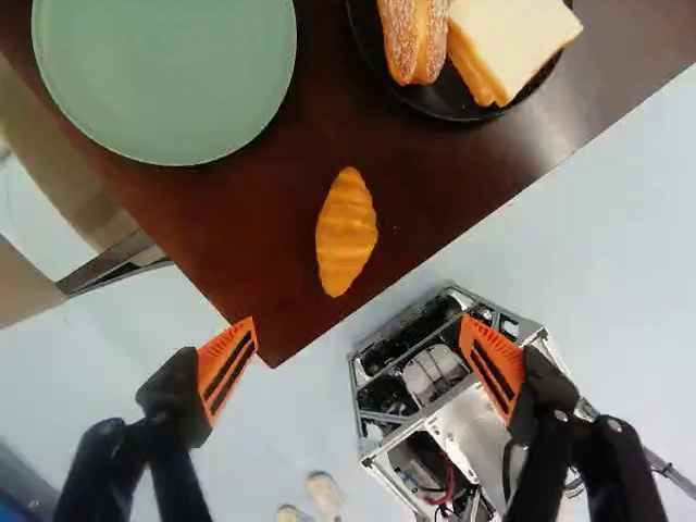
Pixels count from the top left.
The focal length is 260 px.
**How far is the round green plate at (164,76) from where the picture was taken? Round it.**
The camera is 0.26 metres from the round green plate at (164,76).

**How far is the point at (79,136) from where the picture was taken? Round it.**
The camera is 0.26 metres from the point at (79,136).

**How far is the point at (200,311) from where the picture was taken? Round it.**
The camera is 1.04 metres from the point at (200,311).

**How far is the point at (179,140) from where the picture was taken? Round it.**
The camera is 0.27 metres from the point at (179,140).

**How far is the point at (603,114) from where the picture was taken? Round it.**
The camera is 0.32 metres from the point at (603,114).

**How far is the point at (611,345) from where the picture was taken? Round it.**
The camera is 1.26 metres from the point at (611,345).

